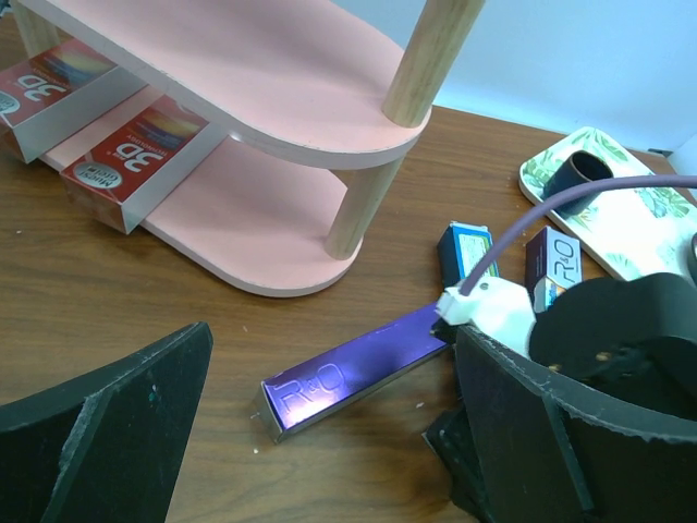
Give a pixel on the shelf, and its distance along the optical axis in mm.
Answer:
(272, 76), 272 mm

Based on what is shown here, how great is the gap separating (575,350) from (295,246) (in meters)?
0.278

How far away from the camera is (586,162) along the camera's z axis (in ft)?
1.895

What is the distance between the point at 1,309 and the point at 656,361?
0.427 meters

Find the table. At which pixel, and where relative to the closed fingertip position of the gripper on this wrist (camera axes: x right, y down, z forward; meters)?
[164,283], offset (-0.163, -0.008, 0.232)

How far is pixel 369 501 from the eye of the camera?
0.334m

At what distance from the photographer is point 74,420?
76 millimetres

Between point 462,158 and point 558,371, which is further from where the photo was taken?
point 462,158

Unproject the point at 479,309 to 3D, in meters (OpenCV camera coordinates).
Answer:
(0.076, 0.027, 0.260)

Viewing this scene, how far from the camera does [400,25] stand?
0.599 metres

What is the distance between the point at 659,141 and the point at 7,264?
42.27 inches

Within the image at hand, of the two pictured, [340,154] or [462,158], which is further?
[462,158]

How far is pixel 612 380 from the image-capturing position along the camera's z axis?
0.174 meters

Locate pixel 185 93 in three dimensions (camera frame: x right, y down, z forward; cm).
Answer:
(-9.9, -10.1, 24.7)

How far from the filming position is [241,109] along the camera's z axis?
0.246m

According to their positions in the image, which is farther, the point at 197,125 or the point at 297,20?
the point at 197,125

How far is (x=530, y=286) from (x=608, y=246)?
19.2 centimetres

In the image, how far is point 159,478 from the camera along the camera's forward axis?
11.0 cm

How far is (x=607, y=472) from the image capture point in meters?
0.062
